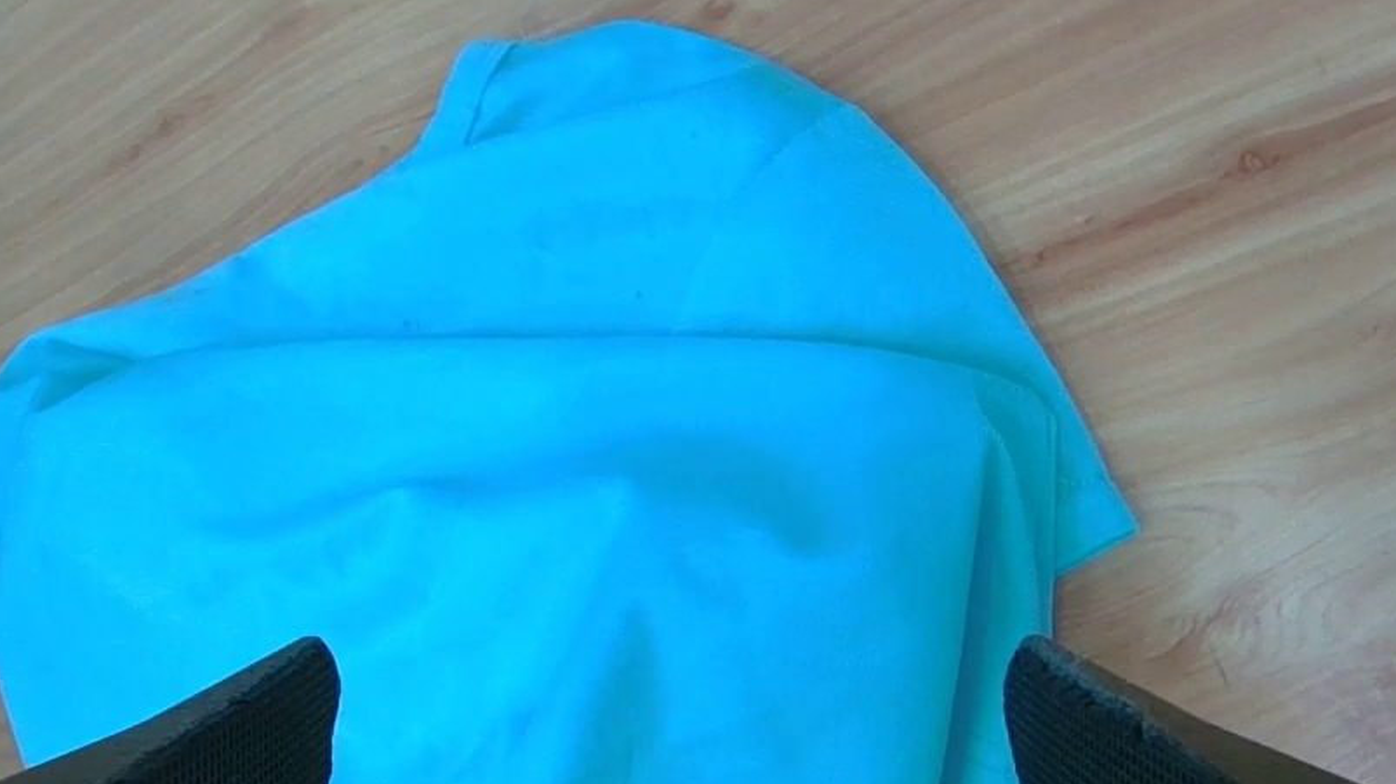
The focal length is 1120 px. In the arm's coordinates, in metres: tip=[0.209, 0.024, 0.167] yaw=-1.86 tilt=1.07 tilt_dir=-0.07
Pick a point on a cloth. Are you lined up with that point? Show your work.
Cloth: at (550, 503)
Where the gripper would land, going straight down: (891, 669)
Offset right in the image ≈ -0.087 m
Offset up in the image ≈ 0.045 m
Image right, in the arm's axes = (cos(yaw), sin(yaw)) = (cos(-1.86), sin(-1.86)) = (-0.285, -0.958)
Image up, in the arm's axes = (-sin(yaw), cos(yaw)) = (0.958, -0.285)
Move = offset right × image right + offset up × image up = -0.087 × (-0.285, -0.958) + 0.045 × (0.958, -0.285) = (0.068, 0.071) m
Goal = tip + move = (0.209, 0.024) + (0.068, 0.071) = (0.277, 0.095) m
Distance to move = √(0.068² + 0.071²) = 0.098 m
Lined up (within 0.02 m)? 0.098 ≥ 0.02, so no
